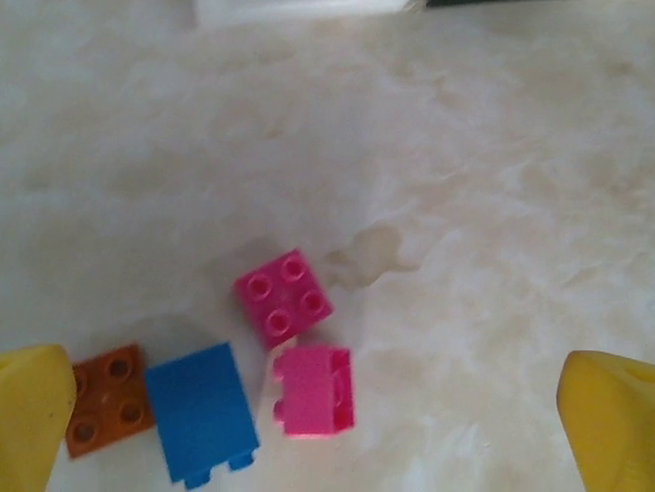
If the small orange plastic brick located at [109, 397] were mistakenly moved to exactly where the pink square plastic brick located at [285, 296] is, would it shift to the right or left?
right
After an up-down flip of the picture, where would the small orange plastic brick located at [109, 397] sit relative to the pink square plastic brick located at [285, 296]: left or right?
left
